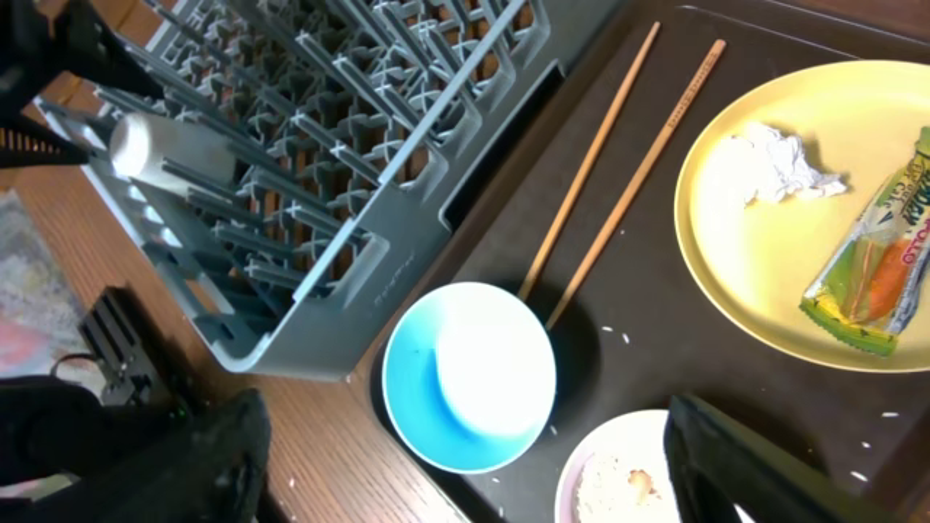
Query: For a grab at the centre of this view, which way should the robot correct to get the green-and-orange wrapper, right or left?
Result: right
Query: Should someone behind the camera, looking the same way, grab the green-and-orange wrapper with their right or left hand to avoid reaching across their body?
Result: right
